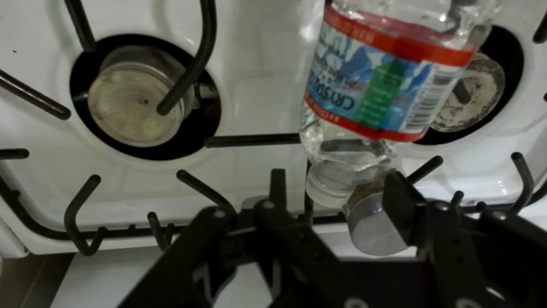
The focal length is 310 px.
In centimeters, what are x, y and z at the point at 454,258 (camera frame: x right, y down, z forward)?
(5.0, 2.9, 8.8)

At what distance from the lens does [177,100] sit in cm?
16.9

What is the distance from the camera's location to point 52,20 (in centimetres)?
18.8

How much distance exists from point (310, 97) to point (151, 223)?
0.513ft

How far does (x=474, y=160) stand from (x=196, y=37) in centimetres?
26.1

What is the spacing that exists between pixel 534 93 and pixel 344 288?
0.269 metres

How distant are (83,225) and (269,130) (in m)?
0.190

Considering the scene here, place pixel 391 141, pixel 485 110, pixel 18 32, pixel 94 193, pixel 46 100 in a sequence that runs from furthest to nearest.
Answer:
pixel 94 193
pixel 485 110
pixel 18 32
pixel 46 100
pixel 391 141

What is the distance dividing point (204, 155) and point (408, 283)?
19.9cm

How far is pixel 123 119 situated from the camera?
0.699ft

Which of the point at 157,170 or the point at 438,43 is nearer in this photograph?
the point at 438,43

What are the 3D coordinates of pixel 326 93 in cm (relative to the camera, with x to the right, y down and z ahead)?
(2.2, -2.7, 13.6)

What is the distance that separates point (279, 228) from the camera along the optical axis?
0.102 m

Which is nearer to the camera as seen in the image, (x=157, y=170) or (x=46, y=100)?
(x=46, y=100)

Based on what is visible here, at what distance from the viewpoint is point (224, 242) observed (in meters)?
0.113

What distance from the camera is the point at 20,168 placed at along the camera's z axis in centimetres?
24.8

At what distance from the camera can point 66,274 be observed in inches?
12.86

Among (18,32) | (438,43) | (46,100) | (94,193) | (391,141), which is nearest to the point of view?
(438,43)

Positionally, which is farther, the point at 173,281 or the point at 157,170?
the point at 157,170

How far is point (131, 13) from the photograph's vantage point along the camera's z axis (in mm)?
189

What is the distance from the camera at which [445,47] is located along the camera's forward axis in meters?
0.113

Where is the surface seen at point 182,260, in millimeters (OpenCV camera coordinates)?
(-27, 31, 92)

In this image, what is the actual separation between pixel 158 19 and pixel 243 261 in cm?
15.5
